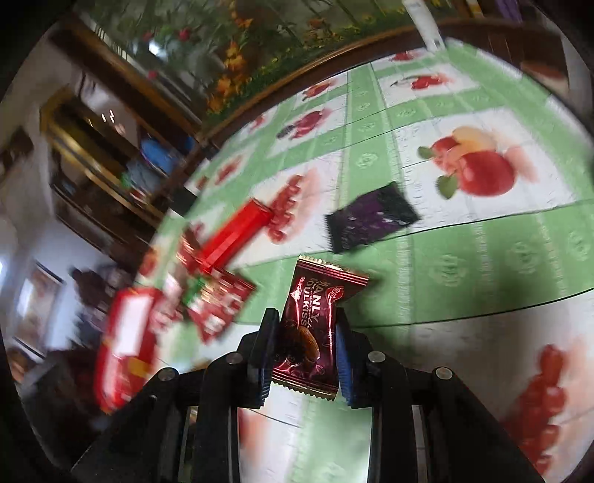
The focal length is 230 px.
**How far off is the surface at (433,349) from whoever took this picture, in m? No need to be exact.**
0.10

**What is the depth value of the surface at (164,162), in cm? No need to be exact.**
140

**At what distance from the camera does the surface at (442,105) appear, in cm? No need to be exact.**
18

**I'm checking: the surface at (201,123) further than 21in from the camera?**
Yes

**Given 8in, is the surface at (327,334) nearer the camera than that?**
Yes

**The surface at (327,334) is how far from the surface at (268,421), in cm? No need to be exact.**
8

